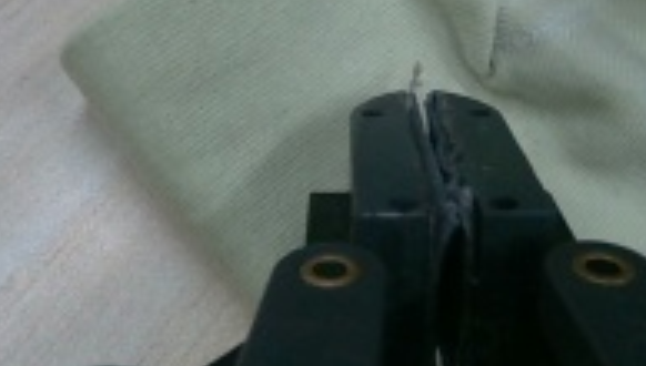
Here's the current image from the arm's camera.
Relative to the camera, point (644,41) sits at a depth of 10 centimetres.
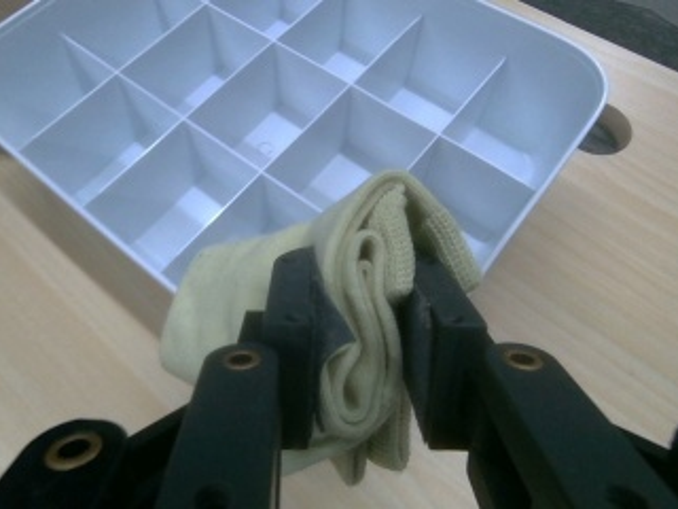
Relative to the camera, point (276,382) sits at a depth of 6 centimetres.
